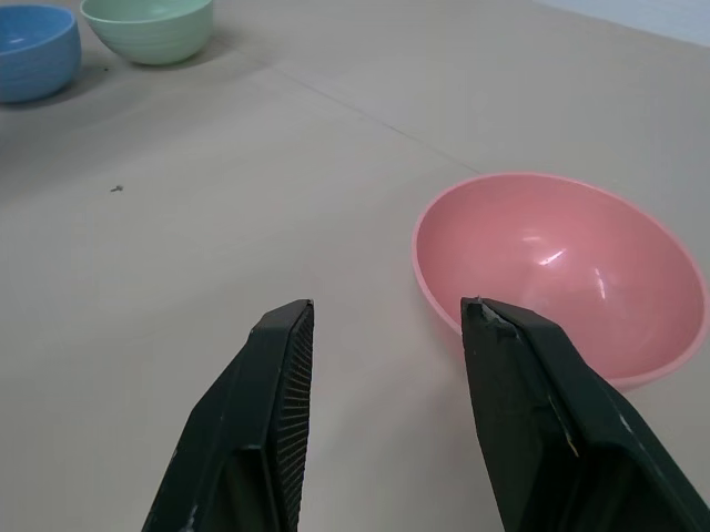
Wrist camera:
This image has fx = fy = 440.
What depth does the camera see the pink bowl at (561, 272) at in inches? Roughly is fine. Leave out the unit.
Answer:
10
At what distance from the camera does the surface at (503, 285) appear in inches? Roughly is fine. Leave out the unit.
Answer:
10
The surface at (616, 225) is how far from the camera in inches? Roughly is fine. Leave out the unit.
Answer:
9
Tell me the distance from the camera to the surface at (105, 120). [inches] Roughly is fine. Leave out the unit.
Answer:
16
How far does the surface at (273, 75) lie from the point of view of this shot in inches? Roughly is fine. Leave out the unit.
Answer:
18
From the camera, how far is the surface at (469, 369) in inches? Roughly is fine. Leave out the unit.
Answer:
4
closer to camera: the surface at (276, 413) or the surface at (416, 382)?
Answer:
surface at (276, 413)
